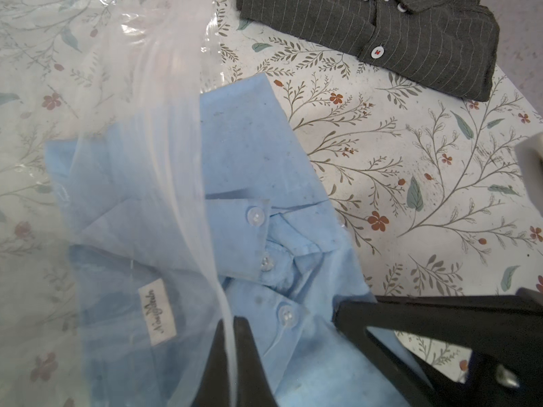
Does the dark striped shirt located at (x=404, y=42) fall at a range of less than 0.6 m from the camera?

yes

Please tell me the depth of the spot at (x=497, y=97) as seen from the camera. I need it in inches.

Roughly 12.3 in from the viewpoint.

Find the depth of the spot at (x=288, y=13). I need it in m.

It's 0.246 m away.

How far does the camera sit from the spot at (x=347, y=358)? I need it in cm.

I'd estimate 13.3 cm.

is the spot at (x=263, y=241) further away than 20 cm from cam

no

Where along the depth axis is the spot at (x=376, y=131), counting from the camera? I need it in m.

The camera is 0.252 m from the spot at (x=376, y=131).

